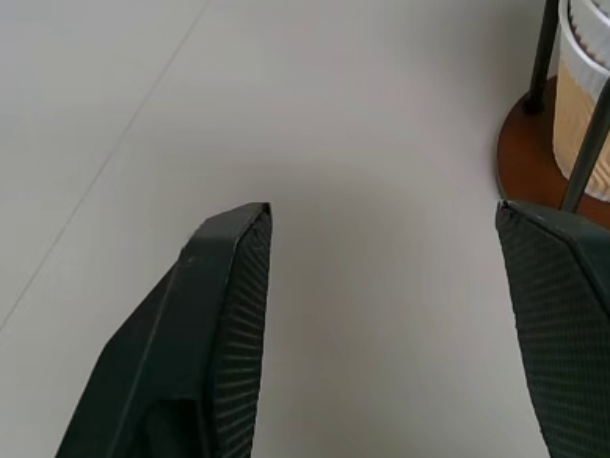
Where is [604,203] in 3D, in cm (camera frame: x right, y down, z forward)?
(12.4, -1.1, 25.3)

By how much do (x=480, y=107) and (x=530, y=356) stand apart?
22.7 cm

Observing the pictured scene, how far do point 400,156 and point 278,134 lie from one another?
2.50 inches

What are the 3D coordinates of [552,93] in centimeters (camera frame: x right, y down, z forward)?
(11.3, -6.2, 27.6)

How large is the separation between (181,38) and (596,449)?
332 millimetres

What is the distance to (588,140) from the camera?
192 mm

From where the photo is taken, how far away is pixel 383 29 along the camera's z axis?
327mm

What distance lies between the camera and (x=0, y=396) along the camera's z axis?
0.939 feet

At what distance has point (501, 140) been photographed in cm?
27.5

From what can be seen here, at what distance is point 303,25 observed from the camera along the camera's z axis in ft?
1.112

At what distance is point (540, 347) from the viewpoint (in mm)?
85

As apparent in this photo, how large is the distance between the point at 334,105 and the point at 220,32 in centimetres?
9.0

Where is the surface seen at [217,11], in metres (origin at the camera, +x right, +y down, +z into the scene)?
(-0.052, -0.128, 0.357)

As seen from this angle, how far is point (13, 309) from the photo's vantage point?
30.2cm

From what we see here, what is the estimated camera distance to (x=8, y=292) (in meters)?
0.307

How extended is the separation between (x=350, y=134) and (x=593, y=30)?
139 mm

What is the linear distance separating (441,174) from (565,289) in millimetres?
214

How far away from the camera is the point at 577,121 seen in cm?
22.1
